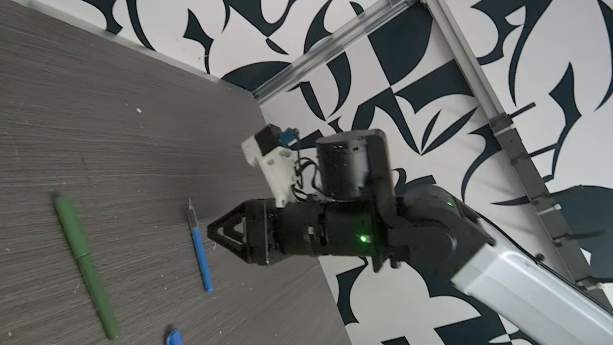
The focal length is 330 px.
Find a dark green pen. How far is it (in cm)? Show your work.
Pixel: (72, 227)
Edge pixels: (59, 194), (115, 339)
Size in the image = sqrt((115 - 59)^2 + (339 - 194)^2) = 155 px
True size ≈ 14.0 cm
Distance = focal length * true size / size in the image = 330 * 14.0 / 155 = 29.8 cm
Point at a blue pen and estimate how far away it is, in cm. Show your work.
Pixel: (194, 225)
Edge pixels: (188, 201), (210, 292)
Size in the image = sqrt((210 - 188)^2 + (292 - 201)^2) = 94 px
True size ≈ 12.4 cm
Distance = focal length * true size / size in the image = 330 * 12.4 / 94 = 43.5 cm
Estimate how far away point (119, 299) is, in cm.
33.9
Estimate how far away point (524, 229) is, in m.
0.645
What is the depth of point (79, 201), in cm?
34.6
